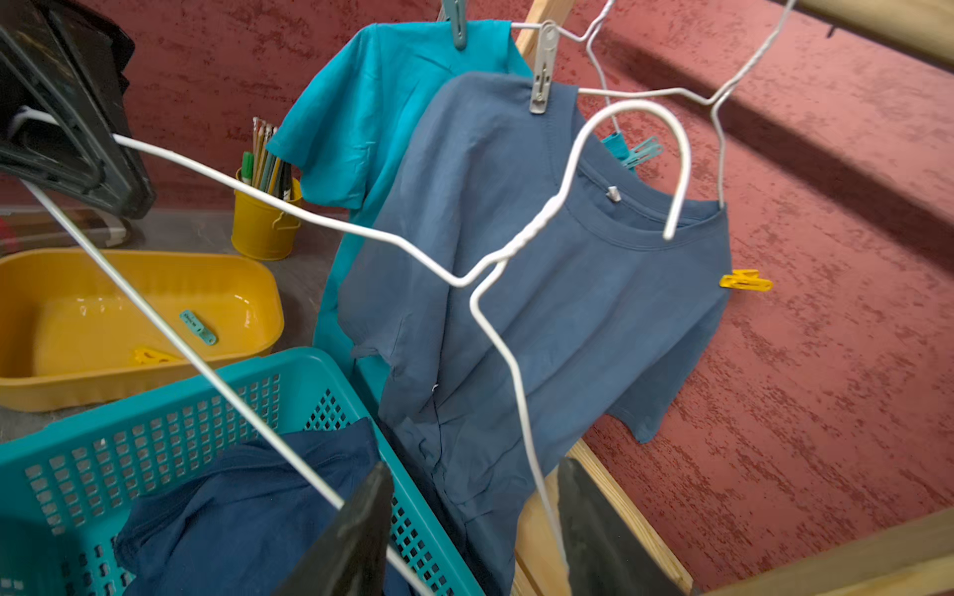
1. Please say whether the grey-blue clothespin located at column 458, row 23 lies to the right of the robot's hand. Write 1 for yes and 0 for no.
0
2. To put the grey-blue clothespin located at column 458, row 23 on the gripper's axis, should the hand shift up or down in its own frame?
It's up in the gripper's frame.
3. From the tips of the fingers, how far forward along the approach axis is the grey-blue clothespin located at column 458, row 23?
Around 0.316 m forward.
